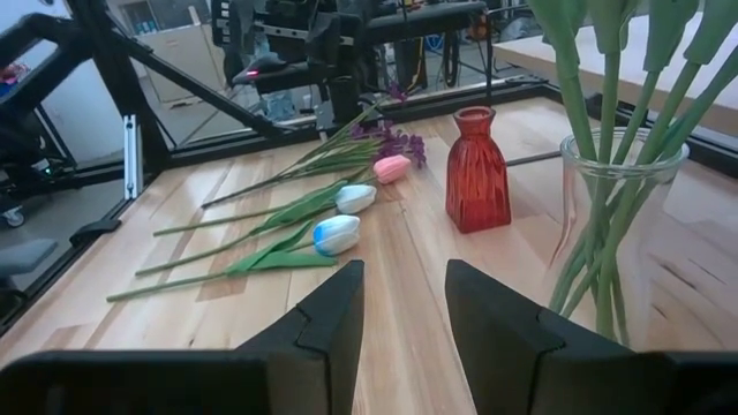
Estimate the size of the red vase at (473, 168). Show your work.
True size ≈ 11.4 cm
Opposite edges: (467, 109), (480, 229)
Size in pixels = √((480 - 467)² + (229 - 109)²) = 121 px
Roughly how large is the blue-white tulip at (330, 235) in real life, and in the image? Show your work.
True size ≈ 4.4 cm
Opposite edges: (313, 235), (359, 235)
Size in pixels = 359 - 313 = 46 px
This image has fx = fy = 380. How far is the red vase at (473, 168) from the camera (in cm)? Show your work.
Distance from the camera = focal length · true size / size in pixels = 380 · 11.4 / 121 = 35.8 cm
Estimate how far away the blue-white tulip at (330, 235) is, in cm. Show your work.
Distance from the camera = focal length · true size / size in pixels = 380 · 4.4 / 46 = 36.3 cm
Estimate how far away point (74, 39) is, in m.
0.59
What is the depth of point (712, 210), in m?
0.34
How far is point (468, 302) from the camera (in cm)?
8.6
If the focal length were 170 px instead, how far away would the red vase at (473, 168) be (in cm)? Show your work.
Distance from the camera = focal length · true size / size in pixels = 170 · 11.4 / 121 = 16.0 cm
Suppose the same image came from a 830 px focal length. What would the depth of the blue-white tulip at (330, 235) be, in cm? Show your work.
Distance from the camera = focal length · true size / size in pixels = 830 · 4.4 / 46 = 79.4 cm
